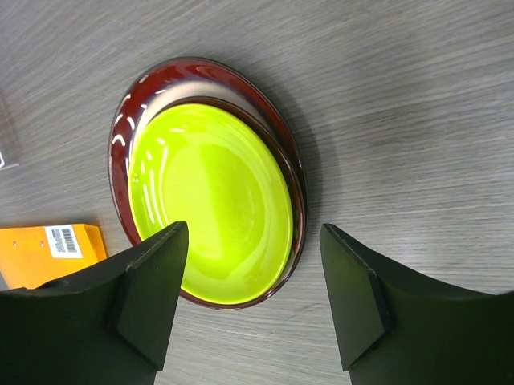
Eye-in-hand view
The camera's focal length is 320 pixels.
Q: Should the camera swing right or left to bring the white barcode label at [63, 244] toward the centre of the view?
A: left
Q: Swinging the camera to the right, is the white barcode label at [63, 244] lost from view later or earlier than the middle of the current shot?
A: earlier
